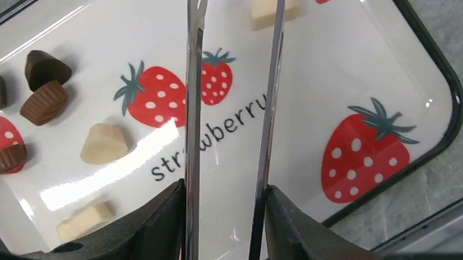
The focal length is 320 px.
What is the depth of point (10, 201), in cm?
24.9
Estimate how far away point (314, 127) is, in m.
0.250
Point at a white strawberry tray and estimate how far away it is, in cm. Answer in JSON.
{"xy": [358, 67], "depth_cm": 24.9}
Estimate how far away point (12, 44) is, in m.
0.245
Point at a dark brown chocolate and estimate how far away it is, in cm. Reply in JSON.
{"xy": [43, 107], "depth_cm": 23.0}
